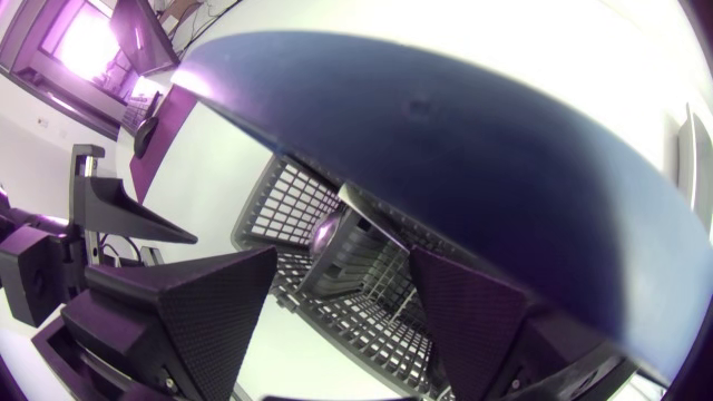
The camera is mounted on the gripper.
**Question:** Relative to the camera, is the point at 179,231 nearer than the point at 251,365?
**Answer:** yes

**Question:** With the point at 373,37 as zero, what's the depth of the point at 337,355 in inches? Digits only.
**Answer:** -4.4

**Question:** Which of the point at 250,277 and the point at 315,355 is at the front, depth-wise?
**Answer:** point at 250,277

